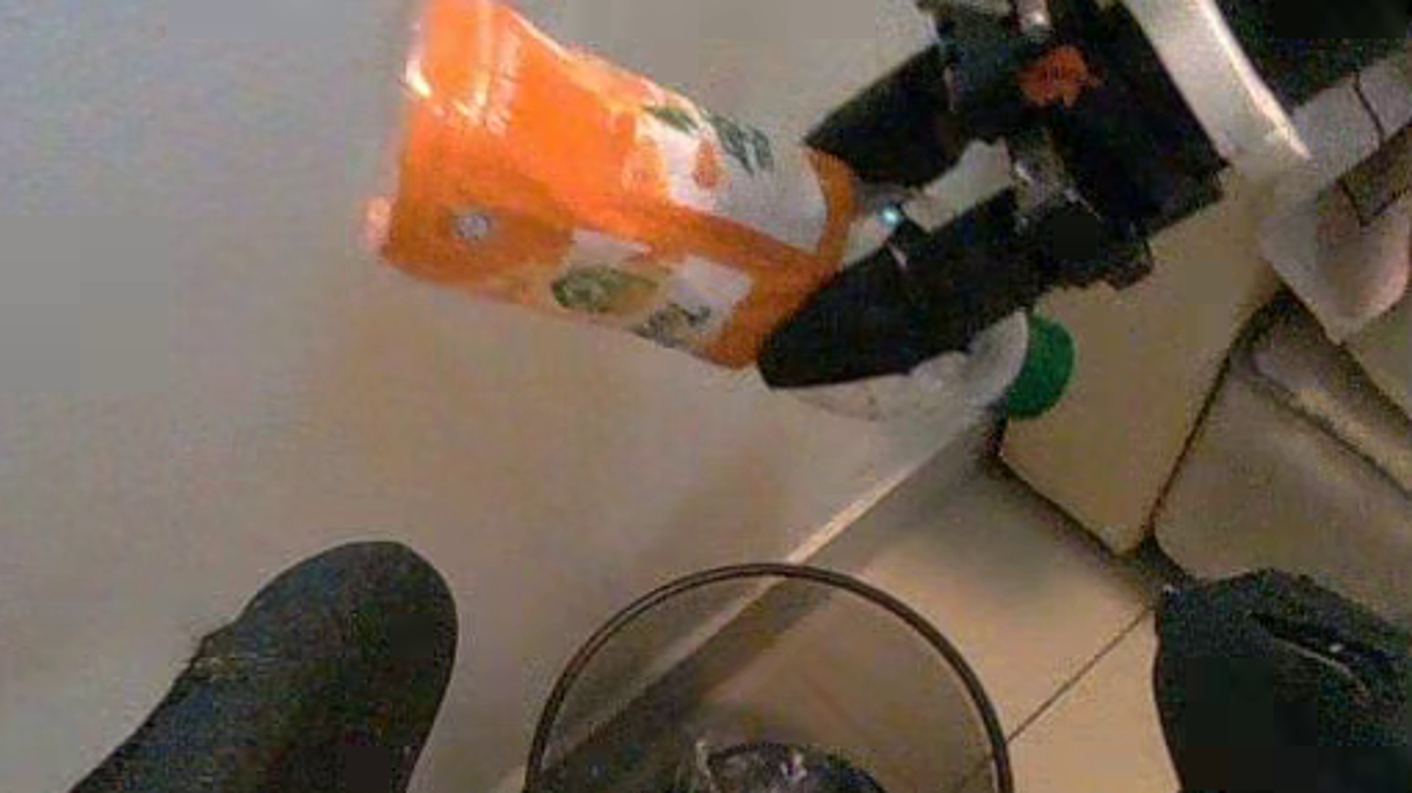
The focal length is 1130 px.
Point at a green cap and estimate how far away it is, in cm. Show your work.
Location: (1043, 363)
Edge pixels: (1030, 419), (1058, 321)
Size in the image = √((1058 - 1030)² + (419 - 321)²) = 102 px
True size ≈ 2.6 cm
Depth = focal length · true size / size in the image = 1130 · 2.6 / 102 = 28.8 cm
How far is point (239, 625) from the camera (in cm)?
8.1
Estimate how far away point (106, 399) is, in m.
0.382
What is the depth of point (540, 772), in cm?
63.7
